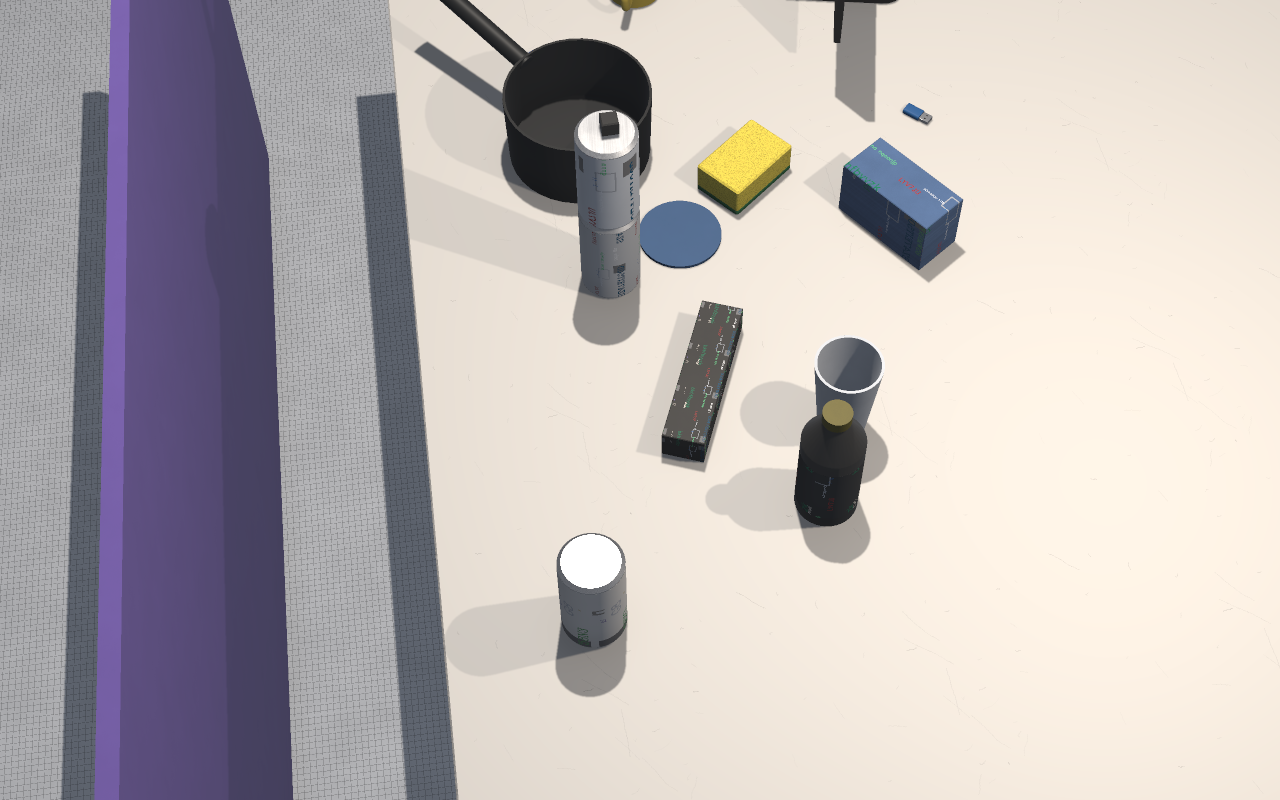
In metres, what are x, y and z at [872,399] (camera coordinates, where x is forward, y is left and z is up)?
(1.998, -0.238, 0.001)

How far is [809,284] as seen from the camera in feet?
7.152

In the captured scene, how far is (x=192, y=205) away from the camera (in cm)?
236.6

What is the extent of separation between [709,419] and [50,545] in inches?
49.86

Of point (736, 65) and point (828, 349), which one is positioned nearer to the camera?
point (828, 349)

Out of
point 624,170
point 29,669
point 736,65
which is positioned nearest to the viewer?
point 624,170

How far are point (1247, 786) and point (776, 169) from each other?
2.795 feet

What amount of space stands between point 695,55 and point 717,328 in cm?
43.3

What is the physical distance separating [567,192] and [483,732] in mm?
658

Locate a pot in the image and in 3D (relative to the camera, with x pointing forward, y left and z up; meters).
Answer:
(561, 100), at (2.327, 0.093, 0.357)

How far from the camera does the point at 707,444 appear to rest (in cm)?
205.1

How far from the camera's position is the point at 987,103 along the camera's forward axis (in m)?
2.324

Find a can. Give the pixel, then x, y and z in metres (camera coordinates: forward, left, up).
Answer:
(610, 258), at (2.107, 0.032, 0.152)

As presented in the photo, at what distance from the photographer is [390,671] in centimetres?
275.3

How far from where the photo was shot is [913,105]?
2.313 metres

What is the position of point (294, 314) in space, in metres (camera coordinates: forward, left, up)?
(3.094, 0.547, 0.135)

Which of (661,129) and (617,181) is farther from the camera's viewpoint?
(661,129)

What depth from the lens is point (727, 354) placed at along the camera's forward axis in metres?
2.084

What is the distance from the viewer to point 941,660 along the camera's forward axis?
192.7 cm
